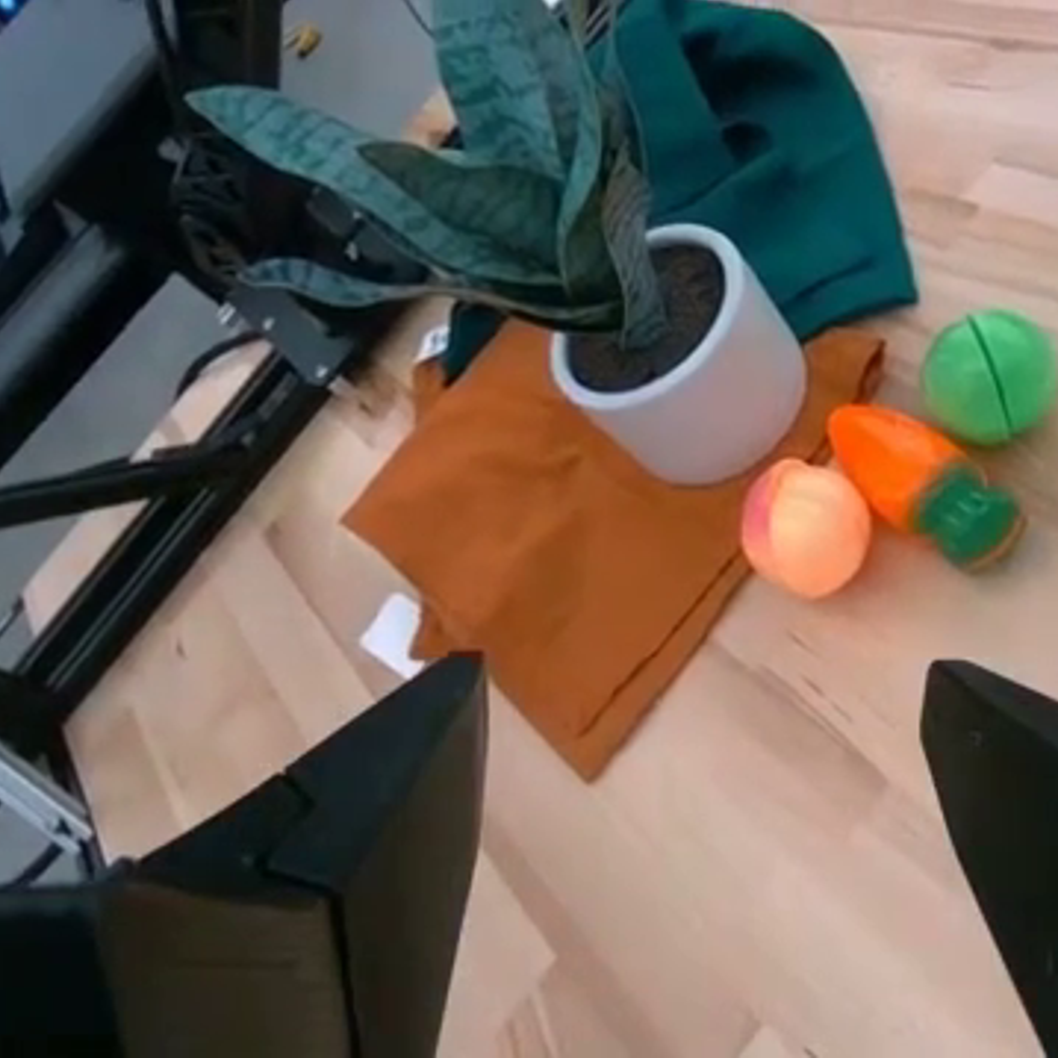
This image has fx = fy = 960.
Input: Can I get the width of the green ball at (988,369)? (Unit: millimetres) A rough figure will do.
Output: 47 millimetres
Input: Does the peach-coloured ball at (806,511) measure wider than 100 millimetres across?
Output: No
Input: What is the direct line distance between the brown cloth at (570,558) and the peach-coloured ball at (806,511)? (Unit: millimetres) A rough figure will do.
Output: 141 millimetres
Input: Could you estimate how far the peach-coloured ball at (806,511) is from the camera? (Unit: millimetres) A rough figure will do.
Output: 363 millimetres
Input: What's the camera's distance to the brown cloth at (570,558)? (Unit: millimetres) A rough figure will do.
Output: 467 millimetres
